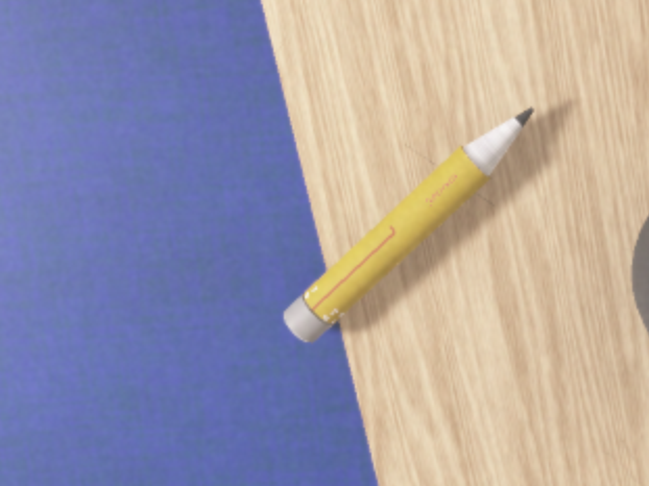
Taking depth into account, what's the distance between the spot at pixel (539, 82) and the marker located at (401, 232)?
Around 0.066m.
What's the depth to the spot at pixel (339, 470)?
That's 0.395m.
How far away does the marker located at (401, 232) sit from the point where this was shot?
I'd estimate 0.353m.
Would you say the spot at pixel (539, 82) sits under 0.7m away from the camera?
Yes.
